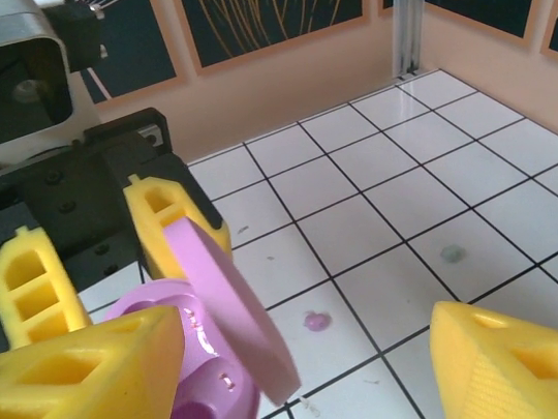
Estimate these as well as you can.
The separation between the fingertips and the pale mint earbud at column 450, row 255 measures 41.2 cm.
